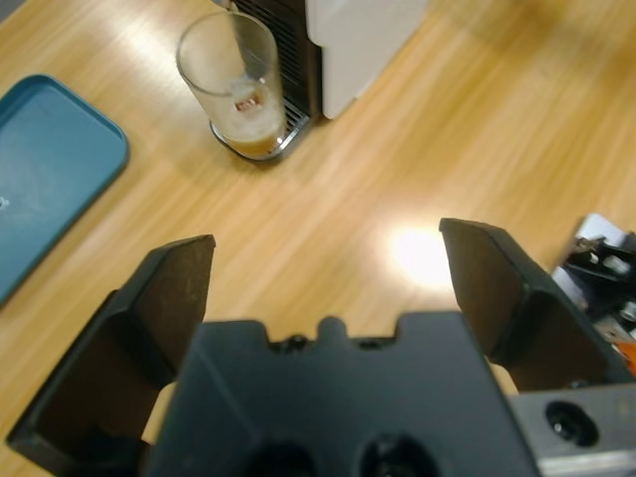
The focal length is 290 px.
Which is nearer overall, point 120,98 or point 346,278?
point 346,278

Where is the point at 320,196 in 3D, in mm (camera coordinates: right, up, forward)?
(-4, 64, 308)

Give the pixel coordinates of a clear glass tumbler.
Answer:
(238,84)

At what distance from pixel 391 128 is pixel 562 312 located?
0.299 metres

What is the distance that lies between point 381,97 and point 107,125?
0.298 metres

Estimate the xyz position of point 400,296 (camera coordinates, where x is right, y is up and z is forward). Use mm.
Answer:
(75, -38, 290)

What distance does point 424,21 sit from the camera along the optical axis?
35.2cm

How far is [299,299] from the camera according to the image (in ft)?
0.945

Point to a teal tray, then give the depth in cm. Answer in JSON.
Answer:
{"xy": [51, 169], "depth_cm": 30.3}

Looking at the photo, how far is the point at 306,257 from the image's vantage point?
0.296 m

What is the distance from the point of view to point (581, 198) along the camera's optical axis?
1.029ft

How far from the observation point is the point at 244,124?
242 mm

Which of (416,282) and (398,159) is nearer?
(416,282)

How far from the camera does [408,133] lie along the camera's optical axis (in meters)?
0.324

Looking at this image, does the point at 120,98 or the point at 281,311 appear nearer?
the point at 281,311

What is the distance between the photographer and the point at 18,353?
27.2 centimetres

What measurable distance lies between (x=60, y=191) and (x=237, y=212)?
0.184 meters

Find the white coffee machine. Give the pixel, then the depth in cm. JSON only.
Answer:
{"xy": [364, 41], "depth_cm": 26.2}

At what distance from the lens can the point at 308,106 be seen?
28.6cm

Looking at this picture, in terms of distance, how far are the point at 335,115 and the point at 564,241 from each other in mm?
274
